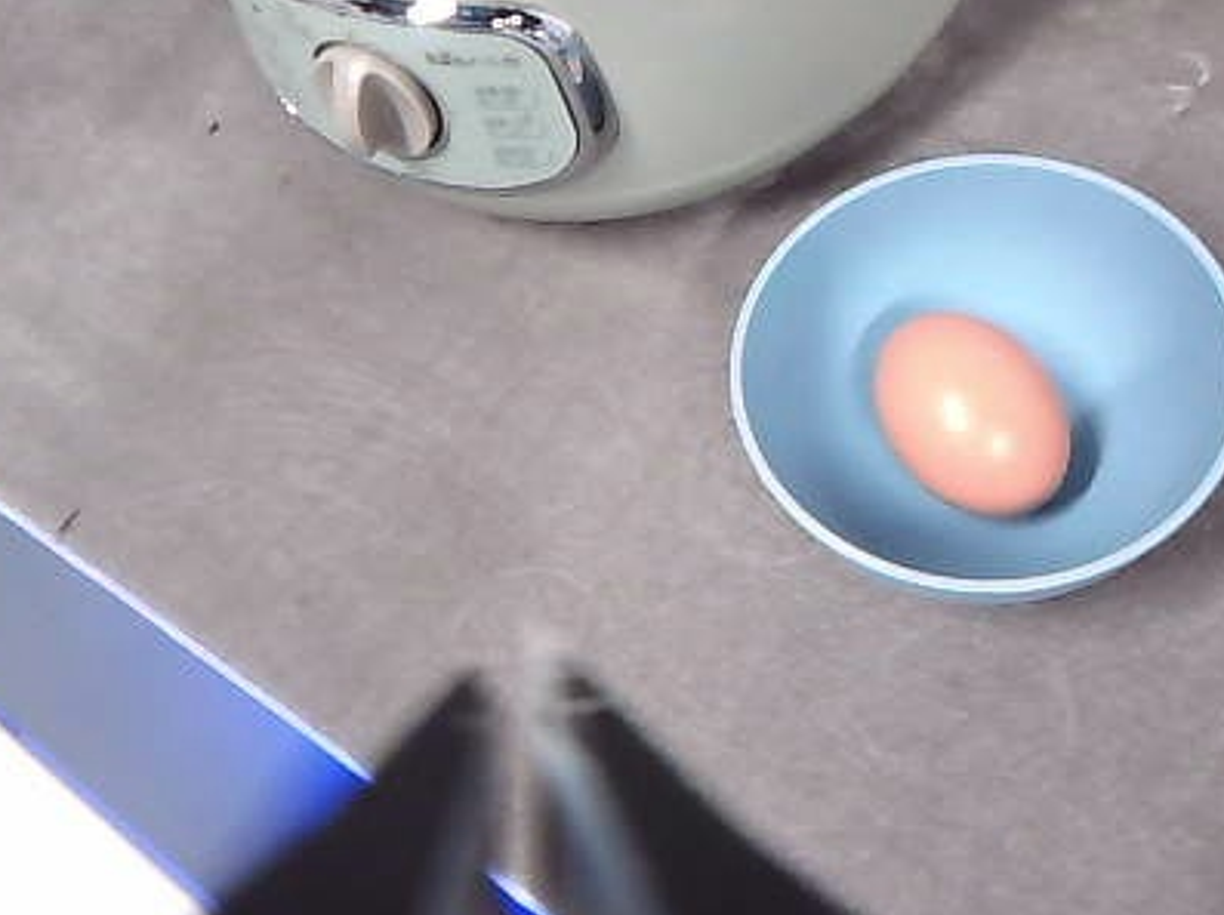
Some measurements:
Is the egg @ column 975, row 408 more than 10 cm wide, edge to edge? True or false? false
